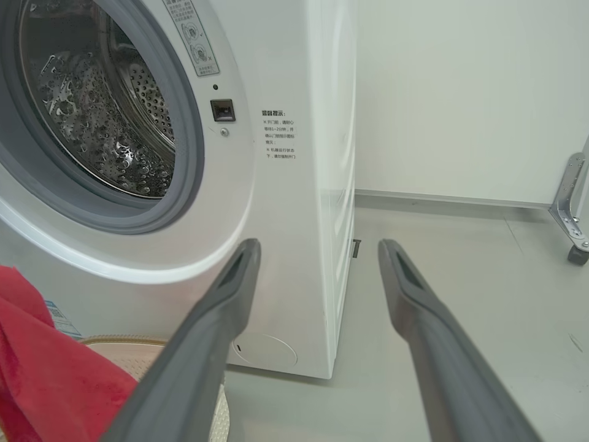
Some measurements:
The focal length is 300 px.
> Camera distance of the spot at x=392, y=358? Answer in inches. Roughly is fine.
~21 in
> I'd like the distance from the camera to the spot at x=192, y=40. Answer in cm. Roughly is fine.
~28 cm
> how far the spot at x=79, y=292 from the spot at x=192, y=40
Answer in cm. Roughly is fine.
~45 cm
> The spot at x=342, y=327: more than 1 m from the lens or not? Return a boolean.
False
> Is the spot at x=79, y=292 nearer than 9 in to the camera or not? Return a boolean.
False
